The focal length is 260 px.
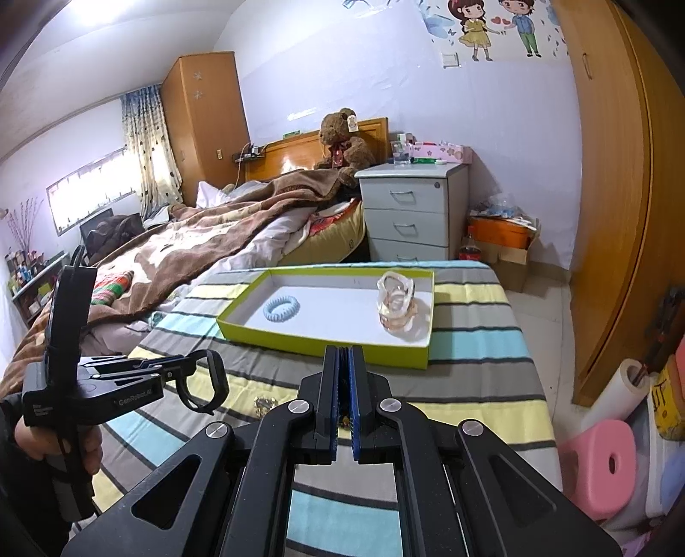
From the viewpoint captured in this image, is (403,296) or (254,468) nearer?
(254,468)

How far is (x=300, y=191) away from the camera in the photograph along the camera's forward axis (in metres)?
1.125

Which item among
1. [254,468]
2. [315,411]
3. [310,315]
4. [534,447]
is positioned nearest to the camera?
[254,468]

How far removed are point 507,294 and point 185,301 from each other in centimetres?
126.8

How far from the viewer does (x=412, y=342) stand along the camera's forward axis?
11.42 inches

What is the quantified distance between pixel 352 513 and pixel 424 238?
102.6 centimetres

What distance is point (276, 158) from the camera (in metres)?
1.873

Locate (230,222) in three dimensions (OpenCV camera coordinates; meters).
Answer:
(-0.575, -0.339, 1.258)

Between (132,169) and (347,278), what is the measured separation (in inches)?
113.78

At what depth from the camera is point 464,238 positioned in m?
1.100

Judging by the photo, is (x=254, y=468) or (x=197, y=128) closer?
(x=254, y=468)

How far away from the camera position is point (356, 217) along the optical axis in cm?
116.0

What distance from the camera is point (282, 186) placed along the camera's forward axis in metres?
1.254

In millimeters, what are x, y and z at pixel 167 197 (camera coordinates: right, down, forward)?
(-1856, -966, 2264)

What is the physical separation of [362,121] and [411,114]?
0.929 feet

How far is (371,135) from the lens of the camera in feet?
4.249

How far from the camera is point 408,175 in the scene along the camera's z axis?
0.922 m
